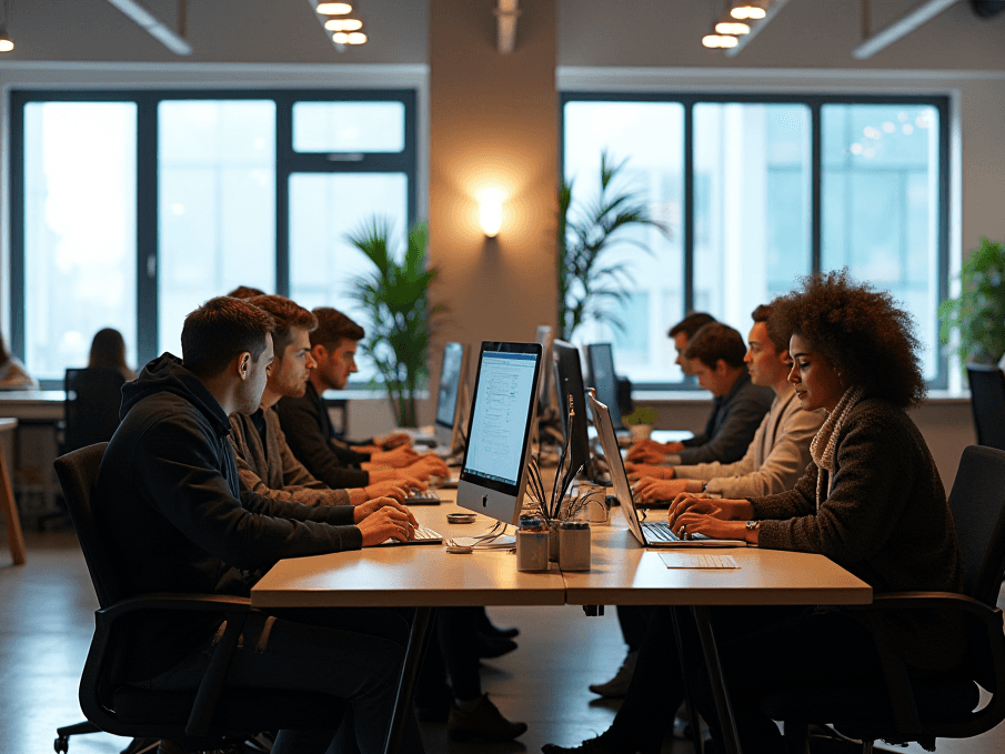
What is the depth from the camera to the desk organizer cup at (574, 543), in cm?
276.4
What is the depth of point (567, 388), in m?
3.65
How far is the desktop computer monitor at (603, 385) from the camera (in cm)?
564.5
